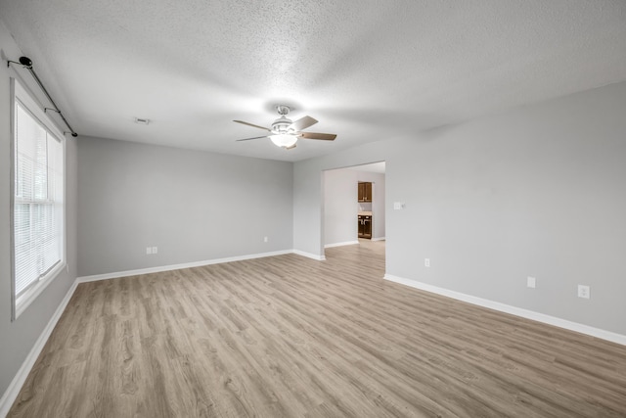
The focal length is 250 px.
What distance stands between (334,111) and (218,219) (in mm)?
3803

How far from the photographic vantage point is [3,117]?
163 centimetres

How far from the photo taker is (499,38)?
1.77m

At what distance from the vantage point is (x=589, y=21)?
1.60 meters

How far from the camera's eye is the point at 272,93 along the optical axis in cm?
262

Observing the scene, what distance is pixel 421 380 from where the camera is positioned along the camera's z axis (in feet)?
6.19

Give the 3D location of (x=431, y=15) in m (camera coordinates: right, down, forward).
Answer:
(0.73, -1.20, 1.56)

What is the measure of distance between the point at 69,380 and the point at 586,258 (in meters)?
4.75

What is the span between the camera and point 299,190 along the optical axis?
266 inches

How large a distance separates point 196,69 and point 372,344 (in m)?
2.94

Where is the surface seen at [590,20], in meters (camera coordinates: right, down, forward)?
(1.75, -1.19, 1.60)

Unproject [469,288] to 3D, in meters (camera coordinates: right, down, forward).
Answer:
(2.15, 1.08, 3.46)

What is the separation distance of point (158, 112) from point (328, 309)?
3.26 m

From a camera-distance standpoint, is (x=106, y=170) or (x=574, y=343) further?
(x=106, y=170)

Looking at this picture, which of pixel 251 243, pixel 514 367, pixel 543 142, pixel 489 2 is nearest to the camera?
pixel 489 2

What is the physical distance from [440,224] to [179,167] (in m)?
4.96

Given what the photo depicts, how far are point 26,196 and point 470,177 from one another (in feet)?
16.0

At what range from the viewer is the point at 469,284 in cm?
346

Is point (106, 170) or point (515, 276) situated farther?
point (106, 170)

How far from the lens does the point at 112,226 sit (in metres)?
4.53

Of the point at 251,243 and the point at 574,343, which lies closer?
the point at 574,343

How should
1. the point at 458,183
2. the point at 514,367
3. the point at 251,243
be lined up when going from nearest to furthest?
1. the point at 514,367
2. the point at 458,183
3. the point at 251,243

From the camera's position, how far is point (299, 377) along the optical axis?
1924 mm
